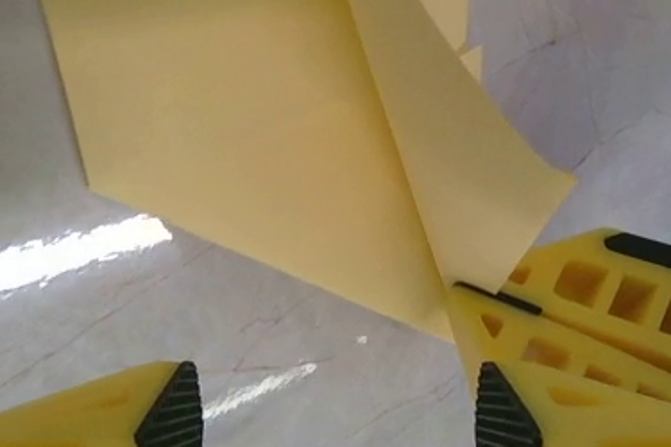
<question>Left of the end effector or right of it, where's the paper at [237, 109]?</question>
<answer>Going by the photo, left.</answer>
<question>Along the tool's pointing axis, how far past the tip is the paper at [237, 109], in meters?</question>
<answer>0.053 meters from the fingertips.</answer>
